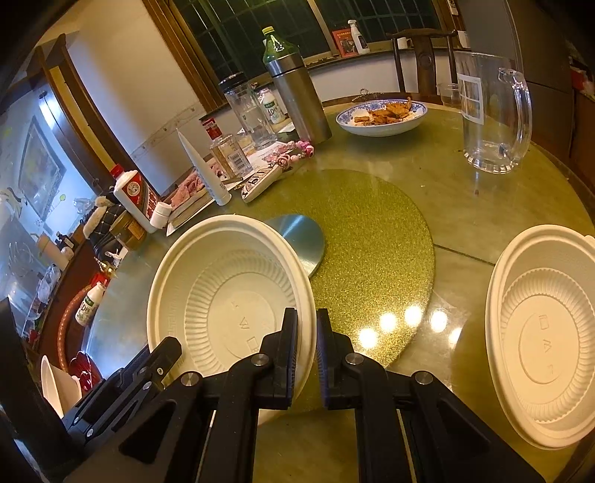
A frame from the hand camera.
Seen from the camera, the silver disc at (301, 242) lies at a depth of 24.7 cm.
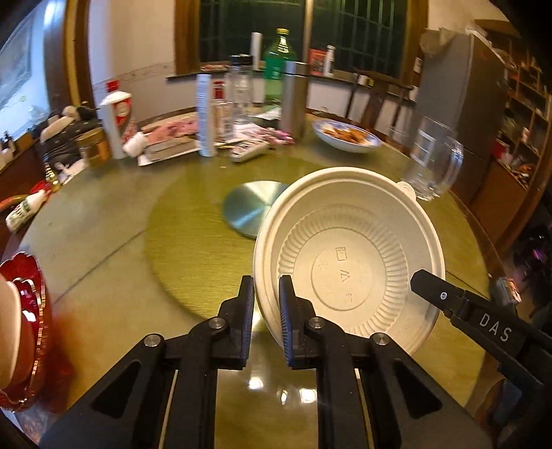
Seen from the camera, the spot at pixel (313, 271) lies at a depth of 15.6 cm.
